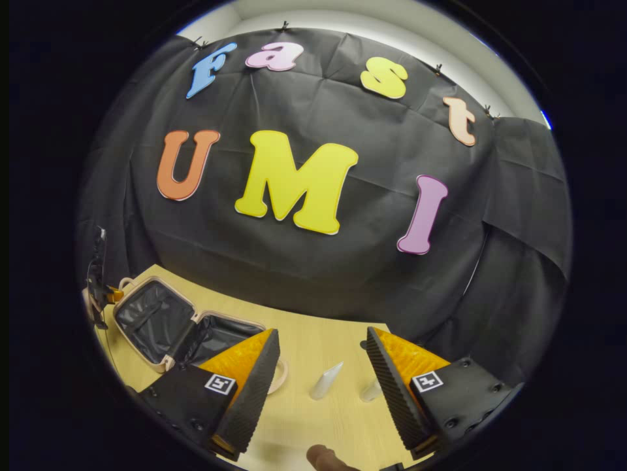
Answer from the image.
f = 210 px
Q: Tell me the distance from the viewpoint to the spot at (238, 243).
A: ~0.699 metres
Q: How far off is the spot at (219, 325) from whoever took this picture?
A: ~0.545 metres
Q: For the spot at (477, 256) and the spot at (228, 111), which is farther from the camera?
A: The spot at (477, 256)
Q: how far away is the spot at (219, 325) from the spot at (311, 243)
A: ~0.432 metres
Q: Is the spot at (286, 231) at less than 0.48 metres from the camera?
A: No
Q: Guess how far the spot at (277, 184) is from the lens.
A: ~0.639 metres
